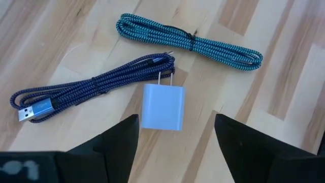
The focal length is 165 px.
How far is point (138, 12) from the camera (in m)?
0.192
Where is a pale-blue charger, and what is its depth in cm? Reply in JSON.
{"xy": [162, 106], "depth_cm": 16.2}
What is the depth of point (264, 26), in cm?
20.7
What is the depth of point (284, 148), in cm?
6.2
